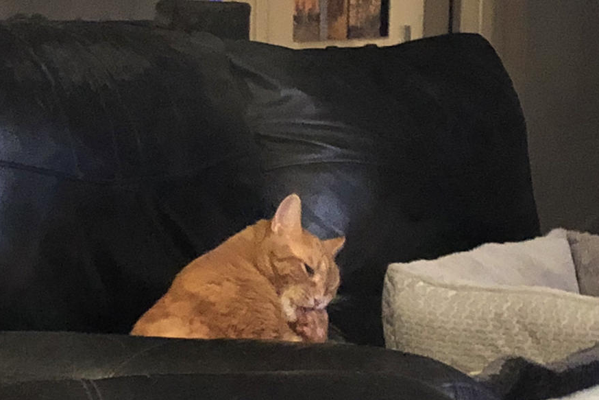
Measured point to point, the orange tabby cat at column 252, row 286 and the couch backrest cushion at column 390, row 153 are 0.47 m apart.
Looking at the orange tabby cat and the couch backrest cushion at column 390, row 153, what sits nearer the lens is the orange tabby cat.
